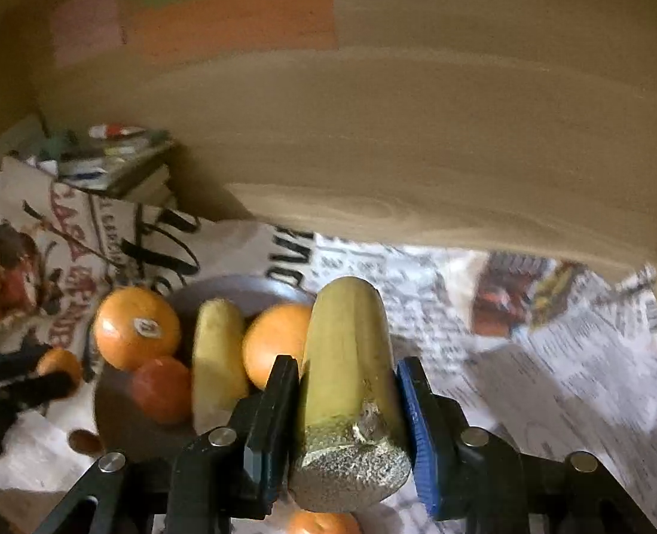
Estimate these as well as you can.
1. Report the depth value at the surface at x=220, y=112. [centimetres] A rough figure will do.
32 cm
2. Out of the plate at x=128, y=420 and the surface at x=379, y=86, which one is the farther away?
the surface at x=379, y=86
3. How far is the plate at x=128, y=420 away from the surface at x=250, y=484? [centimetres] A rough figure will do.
21 cm
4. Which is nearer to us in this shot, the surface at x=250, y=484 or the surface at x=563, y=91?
the surface at x=250, y=484
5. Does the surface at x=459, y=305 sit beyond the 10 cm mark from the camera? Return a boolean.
true
